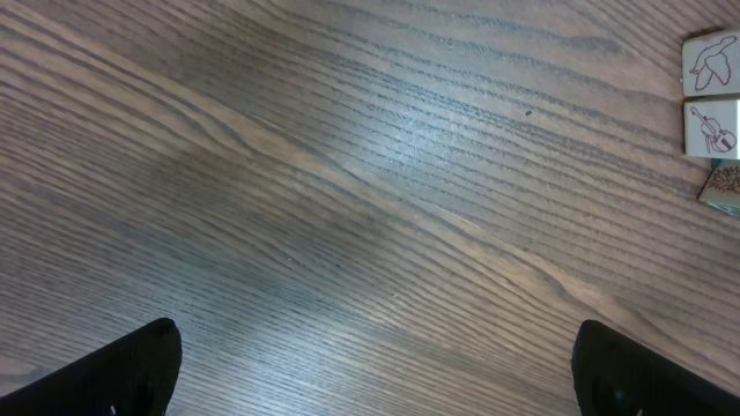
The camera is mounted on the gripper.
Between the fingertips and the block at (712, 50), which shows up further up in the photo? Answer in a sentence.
In the photo, the block at (712, 50) appears further up.
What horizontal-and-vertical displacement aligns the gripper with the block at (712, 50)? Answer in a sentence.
The offset is 17.0 centimeters to the right and 6.2 centimeters up.
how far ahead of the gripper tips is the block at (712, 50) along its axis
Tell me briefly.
Approx. 13.1 centimeters.
